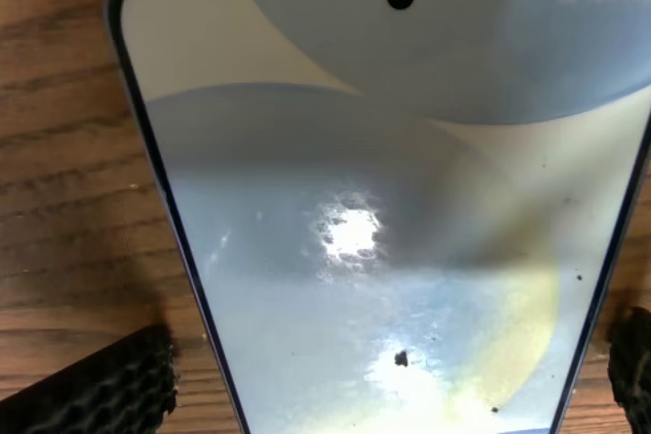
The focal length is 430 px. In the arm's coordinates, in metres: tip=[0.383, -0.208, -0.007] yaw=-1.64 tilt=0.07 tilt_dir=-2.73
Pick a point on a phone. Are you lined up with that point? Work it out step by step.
Phone: at (401, 105)
Going straight down, the gripper lands at: (376, 348)
Error right in the image ≈ 0.003 m
Error up in the image ≈ 0.057 m
Image right, in the arm's axes = (cos(yaw), sin(yaw)) = (cos(-1.64), sin(-1.64)) = (-0.069, -0.998)
Image up, in the arm's axes = (-sin(yaw), cos(yaw)) = (0.998, -0.069)
Move = error right * image right + error up * image up = 0.003 * (-0.069, -0.998) + 0.057 * (0.998, -0.069) = (0.057, -0.007) m
Target = tip + move = (0.383, -0.208) + (0.057, -0.007) = (0.440, -0.215) m
Length of the move = sqrt(0.057^2 + (-0.007)^2) = 0.057 m
Lined up (within 0.02 m)? 0.057 >= 0.02, so no
